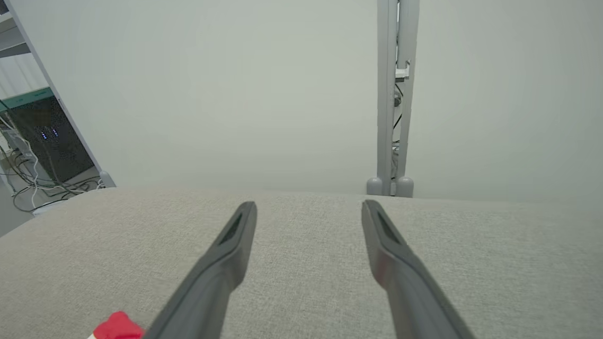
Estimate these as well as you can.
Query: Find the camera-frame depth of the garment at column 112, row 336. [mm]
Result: roughly 206 millimeters
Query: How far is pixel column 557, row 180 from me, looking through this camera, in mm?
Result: roughly 503 millimeters
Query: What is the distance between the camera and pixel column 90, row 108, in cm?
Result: roughly 80.4 centimeters
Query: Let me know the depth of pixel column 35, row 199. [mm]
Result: roughly 1346 millimeters
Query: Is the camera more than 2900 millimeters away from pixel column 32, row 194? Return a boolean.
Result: false
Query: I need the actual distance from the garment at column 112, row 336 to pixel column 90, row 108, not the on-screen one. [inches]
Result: roughly 33.4 inches
